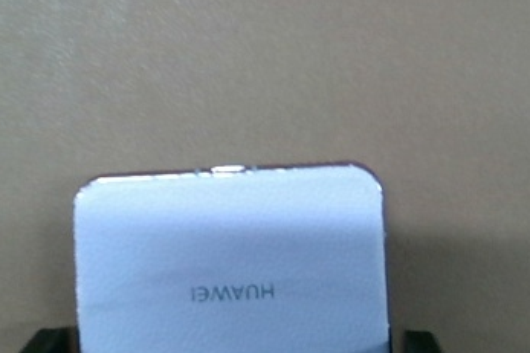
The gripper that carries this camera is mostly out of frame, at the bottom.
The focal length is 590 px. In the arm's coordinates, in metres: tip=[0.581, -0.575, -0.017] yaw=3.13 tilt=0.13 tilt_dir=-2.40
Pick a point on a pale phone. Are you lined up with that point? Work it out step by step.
Pale phone: at (232, 323)
Where the gripper would land: (236, 346)
Gap right in the image ≈ -0.001 m
Gap up in the image ≈ 0.017 m
Image right, in the arm's axes = (cos(yaw), sin(yaw)) = (cos(3.13), sin(3.13)) = (-1.000, 0.012)
Image up, in the arm's axes = (-sin(yaw), cos(yaw)) = (-0.012, -1.000)
Move = gap right × image right + gap up × image up = -0.001 × (-1.000, 0.012) + 0.017 × (-0.012, -1.000) = (0.001, -0.017) m
New position = tip + move = (0.581, -0.575) + (0.001, -0.017) = (0.582, -0.592) m
Distance to move = √(0.001² + (-0.017)²) = 0.017 m
Lined up (within 0.02 m)? 0.017 < 0.02, so yes
